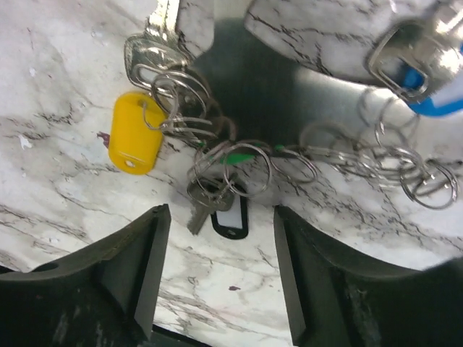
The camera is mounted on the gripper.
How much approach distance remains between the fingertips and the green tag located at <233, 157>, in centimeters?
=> About 0.8 centimeters.
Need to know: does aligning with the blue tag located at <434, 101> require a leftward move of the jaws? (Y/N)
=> N.
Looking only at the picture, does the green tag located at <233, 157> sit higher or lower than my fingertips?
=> Higher.
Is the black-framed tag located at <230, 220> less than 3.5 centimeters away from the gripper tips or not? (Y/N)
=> Y.
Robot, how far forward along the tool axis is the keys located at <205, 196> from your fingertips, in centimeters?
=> About 0.6 centimeters.
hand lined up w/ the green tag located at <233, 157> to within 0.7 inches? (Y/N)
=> N.
